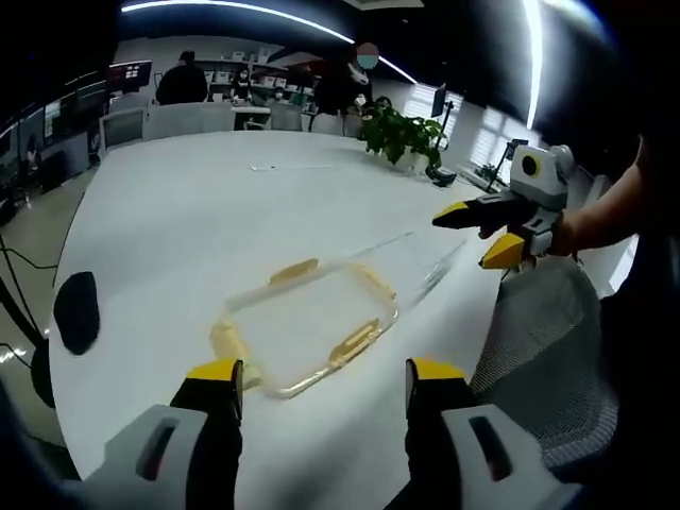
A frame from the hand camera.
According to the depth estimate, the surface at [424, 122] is 30.5 in from the camera.
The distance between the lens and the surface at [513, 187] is 8.4 in.
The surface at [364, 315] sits 9.5 in from the camera.
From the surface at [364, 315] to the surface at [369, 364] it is 2.4 in.
